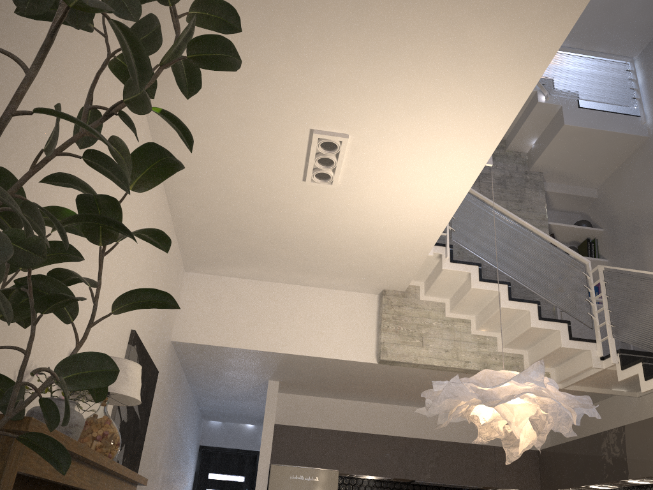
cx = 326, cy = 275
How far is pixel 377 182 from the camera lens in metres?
4.53

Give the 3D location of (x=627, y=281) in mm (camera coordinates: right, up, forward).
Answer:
(2721, -51, 5100)

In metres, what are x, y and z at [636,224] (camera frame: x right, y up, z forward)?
(3.64, 0.61, 6.64)

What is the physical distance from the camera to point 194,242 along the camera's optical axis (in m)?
5.70

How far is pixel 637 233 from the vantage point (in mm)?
6593

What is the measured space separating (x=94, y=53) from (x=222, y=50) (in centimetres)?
175

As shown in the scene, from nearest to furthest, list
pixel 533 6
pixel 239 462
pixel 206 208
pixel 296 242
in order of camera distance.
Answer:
1. pixel 533 6
2. pixel 206 208
3. pixel 296 242
4. pixel 239 462

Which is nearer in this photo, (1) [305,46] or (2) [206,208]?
(1) [305,46]

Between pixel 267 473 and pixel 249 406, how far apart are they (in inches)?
84.5

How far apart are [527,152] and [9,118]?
24.2ft

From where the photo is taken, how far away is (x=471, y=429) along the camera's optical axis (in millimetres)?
7940

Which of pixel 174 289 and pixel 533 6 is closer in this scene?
pixel 533 6

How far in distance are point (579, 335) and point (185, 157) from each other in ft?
15.5

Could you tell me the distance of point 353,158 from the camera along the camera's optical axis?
168 inches

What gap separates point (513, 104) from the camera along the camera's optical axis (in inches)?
143

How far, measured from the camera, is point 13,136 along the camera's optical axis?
2180mm

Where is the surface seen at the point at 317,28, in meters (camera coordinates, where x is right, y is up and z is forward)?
(-0.05, 1.40, 3.20)

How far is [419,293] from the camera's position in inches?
252

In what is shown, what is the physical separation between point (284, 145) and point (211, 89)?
694 mm

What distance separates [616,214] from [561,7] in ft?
15.7

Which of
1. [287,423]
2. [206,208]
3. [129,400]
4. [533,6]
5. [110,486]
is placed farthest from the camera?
[287,423]

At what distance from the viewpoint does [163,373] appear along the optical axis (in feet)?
19.1

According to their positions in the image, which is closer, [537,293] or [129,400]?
[129,400]
